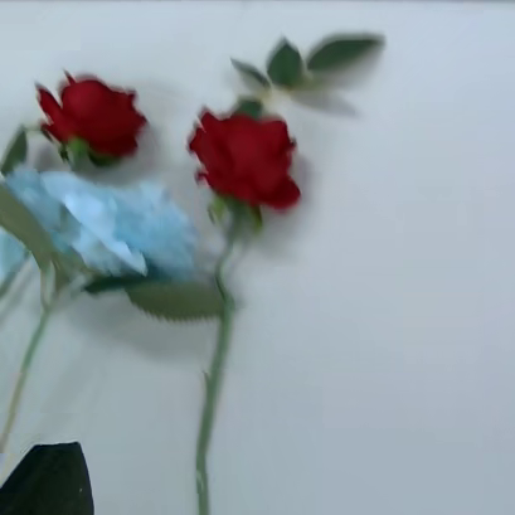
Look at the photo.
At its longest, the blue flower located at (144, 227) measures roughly 11.1 cm.
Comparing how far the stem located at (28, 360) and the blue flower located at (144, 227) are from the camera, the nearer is the blue flower.
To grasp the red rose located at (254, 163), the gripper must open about 7.7 cm.
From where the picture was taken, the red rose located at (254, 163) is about 35.6 cm away.
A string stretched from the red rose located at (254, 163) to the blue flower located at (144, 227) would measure 8.9 cm.
